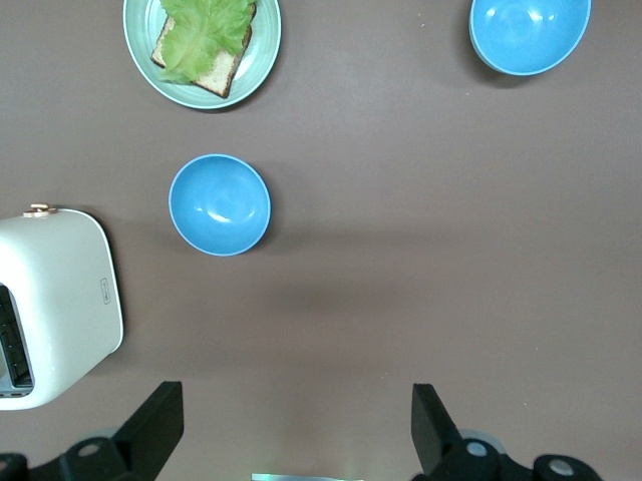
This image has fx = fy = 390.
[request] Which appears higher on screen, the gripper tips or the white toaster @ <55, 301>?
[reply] The white toaster @ <55, 301>.
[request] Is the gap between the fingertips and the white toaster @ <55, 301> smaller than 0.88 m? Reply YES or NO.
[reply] YES.
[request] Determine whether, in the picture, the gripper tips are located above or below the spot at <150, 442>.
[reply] Above.
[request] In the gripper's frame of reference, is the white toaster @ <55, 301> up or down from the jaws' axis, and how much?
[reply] Down: 0.030 m.
